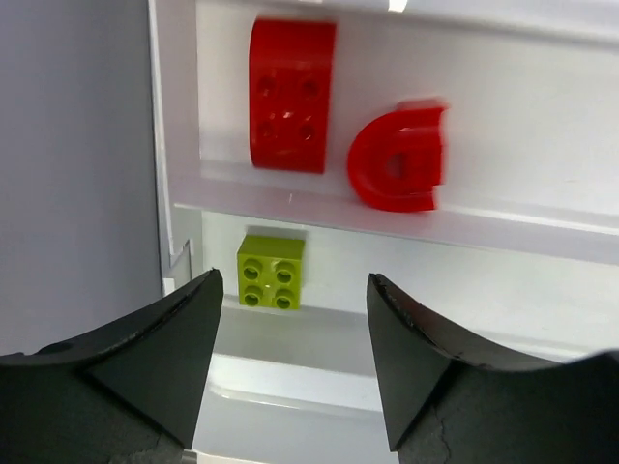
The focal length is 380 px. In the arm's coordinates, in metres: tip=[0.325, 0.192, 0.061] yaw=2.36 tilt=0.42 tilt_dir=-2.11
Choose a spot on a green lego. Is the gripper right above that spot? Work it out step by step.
Green lego: at (269, 261)
Going straight down, the gripper lands at: (307, 226)
Error right in the picture ~ -0.016 m
Error up in the picture ~ -0.012 m
Picture right, in the arm's axes = (cos(yaw), sin(yaw)) = (cos(2.36), sin(2.36)) = (-0.710, 0.704)
Picture up, in the arm's axes = (-sin(yaw), cos(yaw)) = (-0.704, -0.710)
Move = error right * picture right + error up * picture up = -0.016 * (-0.710, 0.704) + (-0.012) * (-0.704, -0.710) = (0.020, -0.003) m
Goal = tip + move = (0.325, 0.192) + (0.020, -0.003) = (0.345, 0.189) m
Length of the move = sqrt(0.020**2 + (-0.003)**2) = 0.02022 m
Lined up (within 0.02 m)? 0.02022 >= 0.02, so no
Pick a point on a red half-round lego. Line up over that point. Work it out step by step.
Red half-round lego: at (397, 154)
Going straight down, the gripper lands at: (307, 226)
Error right in the picture ~ 0.039 m
Error up in the picture ~ 0.040 m
Picture right, in the arm's axes = (cos(yaw), sin(yaw)) = (cos(2.36), sin(2.36)) = (-0.710, 0.704)
Picture up, in the arm's axes = (-sin(yaw), cos(yaw)) = (-0.704, -0.710)
Move = error right * picture right + error up * picture up = 0.039 * (-0.710, 0.704) + 0.040 * (-0.704, -0.710) = (-0.056, -0.001) m
Goal = tip + move = (0.325, 0.192) + (-0.056, -0.001) = (0.269, 0.191) m
Length of the move = sqrt((-0.056)**2 + (-0.001)**2) = 0.056 m
Lined up before the move (within 0.02 m)? 0.056 >= 0.02, so no
